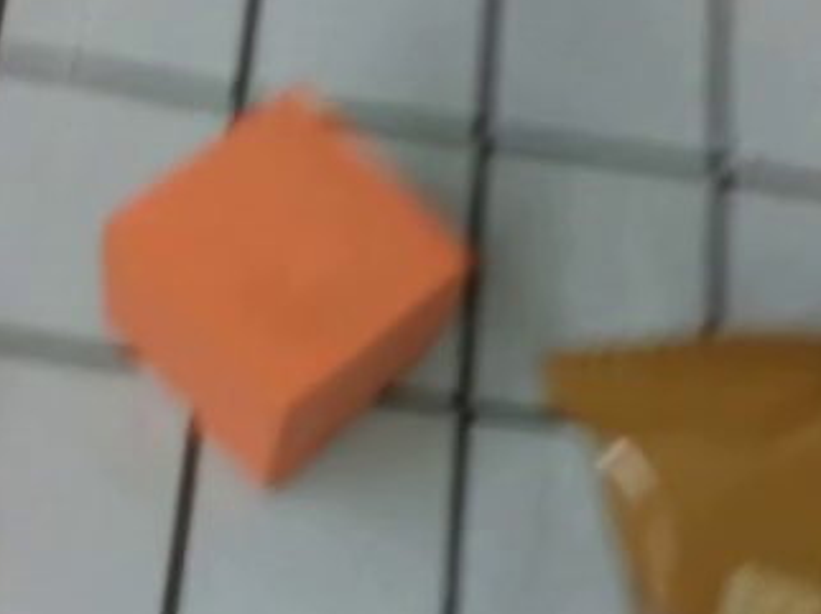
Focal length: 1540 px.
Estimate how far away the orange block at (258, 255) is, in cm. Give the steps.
True size ≈ 4.1 cm
Opposite edges: (180, 169), (379, 388)
Size in the image = √((379 - 180)² + (388 - 169)²) = 296 px
Depth = focal length × true size / size in the image = 1540 × 4.1 / 296 = 21.3 cm
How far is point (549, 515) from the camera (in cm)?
22.5
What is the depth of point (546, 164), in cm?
24.4
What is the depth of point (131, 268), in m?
0.196
